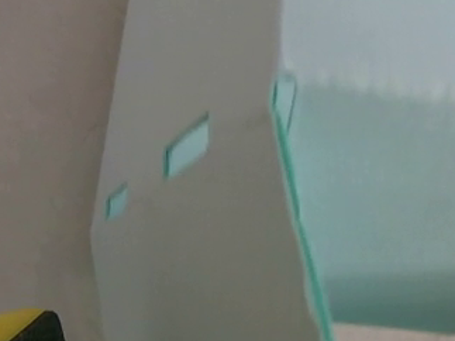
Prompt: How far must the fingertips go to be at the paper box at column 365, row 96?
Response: approximately 5.3 centimeters

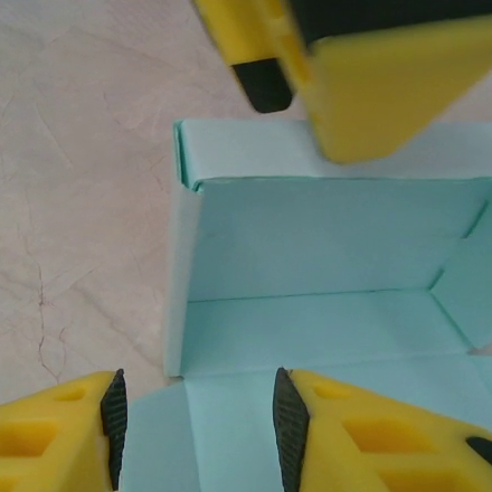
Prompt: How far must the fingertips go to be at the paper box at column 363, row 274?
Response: approximately 15.7 centimeters

